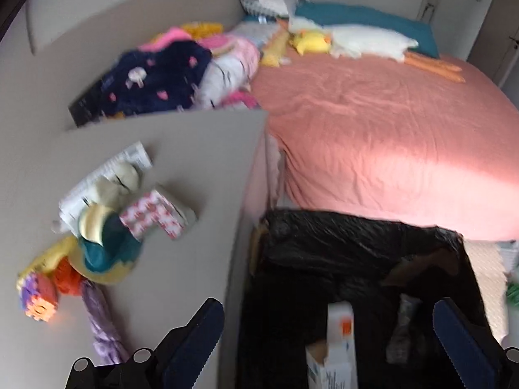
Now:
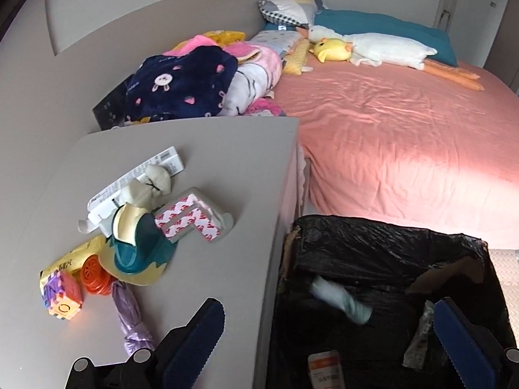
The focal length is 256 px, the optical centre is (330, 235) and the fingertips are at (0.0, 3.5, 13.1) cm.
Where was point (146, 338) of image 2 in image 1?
[114, 337]
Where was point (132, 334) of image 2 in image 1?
[101, 333]
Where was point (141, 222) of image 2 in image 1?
[107, 221]
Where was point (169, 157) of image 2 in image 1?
[137, 153]
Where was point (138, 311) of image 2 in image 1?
[107, 310]
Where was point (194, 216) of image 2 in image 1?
[159, 214]
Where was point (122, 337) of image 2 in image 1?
[92, 337]
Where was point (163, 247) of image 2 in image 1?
[129, 245]
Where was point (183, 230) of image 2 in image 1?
[148, 228]
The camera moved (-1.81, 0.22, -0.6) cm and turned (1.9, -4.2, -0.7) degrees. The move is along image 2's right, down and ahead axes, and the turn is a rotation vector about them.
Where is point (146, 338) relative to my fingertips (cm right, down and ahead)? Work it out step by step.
Match in image 1: (114, 337)
Lens distortion: too large to triangulate
Estimated depth ≈ 16.1 cm
Right of the camera ≈ -15.6 cm
Down from the camera ≈ 8.7 cm
From the fingertips = (right, down, depth) − fingertips = (-15.6, 8.7, 16.1) − (0.0, 3.5, 13.1) = (-15.6, 5.2, 3.0) cm
Is that point where the fingertips would close? no
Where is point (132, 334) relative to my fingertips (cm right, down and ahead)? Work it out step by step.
Match in image 1: (101, 333)
Lens distortion: too large to triangulate
Estimated depth ≈ 15.3 cm
Right of the camera ≈ -16.5 cm
Down from the camera ≈ 8.3 cm
From the fingertips = (right, down, depth) − fingertips = (-16.5, 8.3, 15.3) − (0.0, 3.5, 13.1) = (-16.5, 4.8, 2.2) cm
Is that point where the fingertips would close? no
